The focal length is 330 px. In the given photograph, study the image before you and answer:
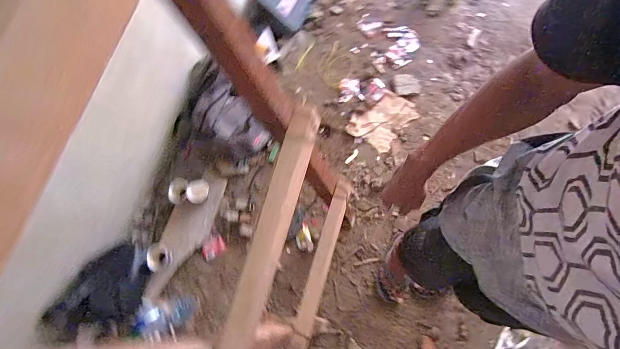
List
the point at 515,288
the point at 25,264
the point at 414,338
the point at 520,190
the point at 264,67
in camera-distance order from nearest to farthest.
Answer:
the point at 520,190 → the point at 515,288 → the point at 25,264 → the point at 414,338 → the point at 264,67

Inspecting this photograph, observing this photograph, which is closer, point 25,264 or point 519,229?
point 519,229

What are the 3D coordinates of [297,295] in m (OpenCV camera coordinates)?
(-0.045, 0.449, 1.245)

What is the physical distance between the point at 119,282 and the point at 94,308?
0.357 ft

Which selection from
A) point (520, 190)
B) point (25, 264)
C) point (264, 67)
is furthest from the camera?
point (264, 67)

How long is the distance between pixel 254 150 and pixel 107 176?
54.0cm

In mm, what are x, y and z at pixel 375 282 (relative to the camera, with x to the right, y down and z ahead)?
(246, 410, 1268)

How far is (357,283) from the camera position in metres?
1.269

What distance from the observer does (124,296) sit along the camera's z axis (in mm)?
1184

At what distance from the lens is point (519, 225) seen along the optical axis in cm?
41.3

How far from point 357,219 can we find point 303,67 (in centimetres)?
68.0

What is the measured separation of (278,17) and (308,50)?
18.3cm

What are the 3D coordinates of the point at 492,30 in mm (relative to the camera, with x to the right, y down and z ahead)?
(815, -645, 1496)

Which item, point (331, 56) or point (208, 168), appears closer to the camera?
point (208, 168)

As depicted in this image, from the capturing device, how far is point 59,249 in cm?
109.0

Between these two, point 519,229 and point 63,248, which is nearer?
point 519,229

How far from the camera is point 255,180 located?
4.500 feet

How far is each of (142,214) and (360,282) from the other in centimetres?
87.4

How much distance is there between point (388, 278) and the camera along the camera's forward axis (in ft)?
4.157

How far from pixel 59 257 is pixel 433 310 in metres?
1.296

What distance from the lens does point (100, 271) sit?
1.165 m

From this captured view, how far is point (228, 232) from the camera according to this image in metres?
1.313

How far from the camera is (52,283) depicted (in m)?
1.051
